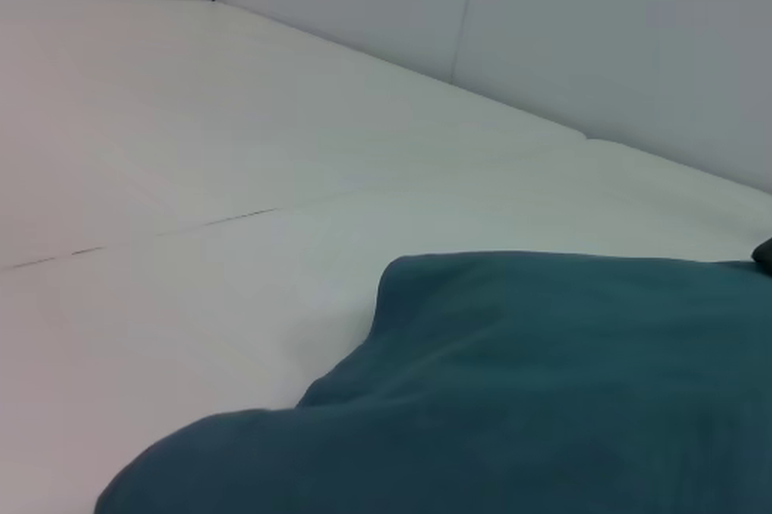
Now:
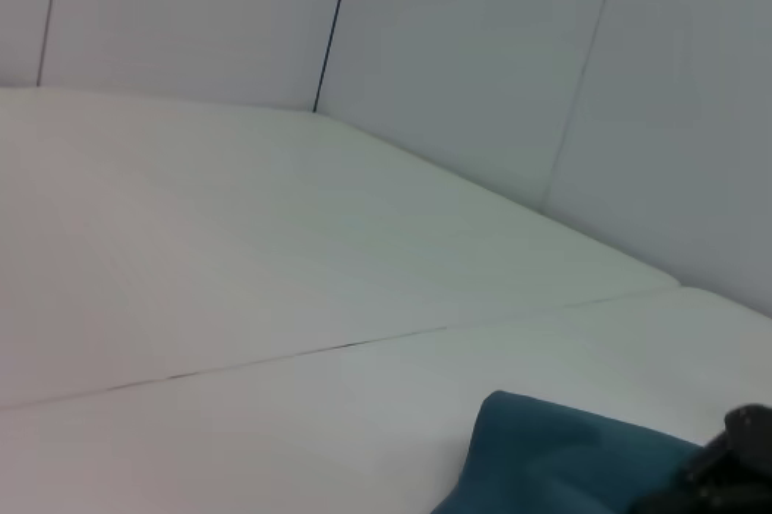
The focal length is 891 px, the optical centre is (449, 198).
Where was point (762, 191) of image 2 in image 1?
[658, 39]
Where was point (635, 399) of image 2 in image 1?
[539, 239]
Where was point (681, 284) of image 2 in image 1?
[589, 138]
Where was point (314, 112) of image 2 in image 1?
[211, 0]
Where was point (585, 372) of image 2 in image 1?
[492, 221]
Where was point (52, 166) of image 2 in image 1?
out of view
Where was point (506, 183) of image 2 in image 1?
[414, 57]
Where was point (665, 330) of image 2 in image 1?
[571, 178]
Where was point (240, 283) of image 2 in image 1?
[143, 166]
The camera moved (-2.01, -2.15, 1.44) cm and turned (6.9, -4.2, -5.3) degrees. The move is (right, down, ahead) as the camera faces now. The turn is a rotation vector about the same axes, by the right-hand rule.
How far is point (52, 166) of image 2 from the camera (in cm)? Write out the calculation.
In image 1: out of view, so can't triangulate
Estimated depth ~ 69.5 cm
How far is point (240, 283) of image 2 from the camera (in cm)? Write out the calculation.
In image 1: (143, 166)
Lens distortion: small
Corrected for the turn = (143, 166) rotated by (-6.9, 4.2, 5.3) degrees = (213, 248)
Disparity in y = 248 - 283 = -35 px
Pixels from centre = 248 - 198 = 50 px
Depth = (focal length * move down - pixels from centre * move ahead) / disparity = (891 * (-2.15) - 50 * 1.44) / (-35) = (-1915.65 - 72) / (-35) = -1987.65 / (-35) = 56.8 cm
